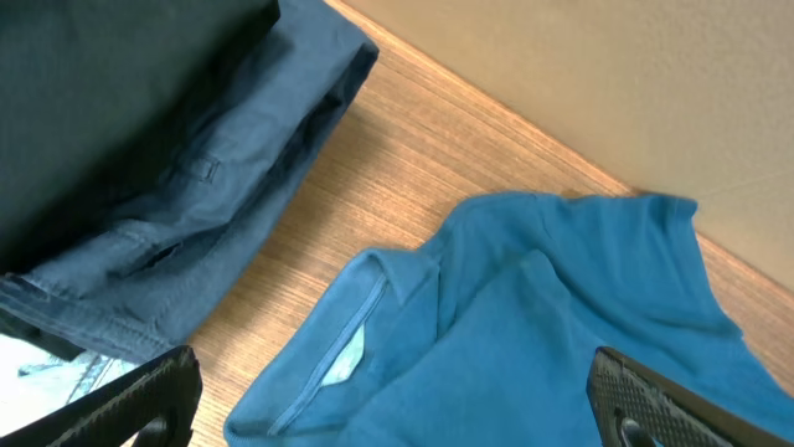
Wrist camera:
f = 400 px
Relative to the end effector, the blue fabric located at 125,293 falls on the left.
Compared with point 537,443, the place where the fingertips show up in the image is higher.
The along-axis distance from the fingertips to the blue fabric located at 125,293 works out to 96 mm.
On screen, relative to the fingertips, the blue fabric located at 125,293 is higher.
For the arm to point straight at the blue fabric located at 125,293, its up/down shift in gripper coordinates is 49 mm down.
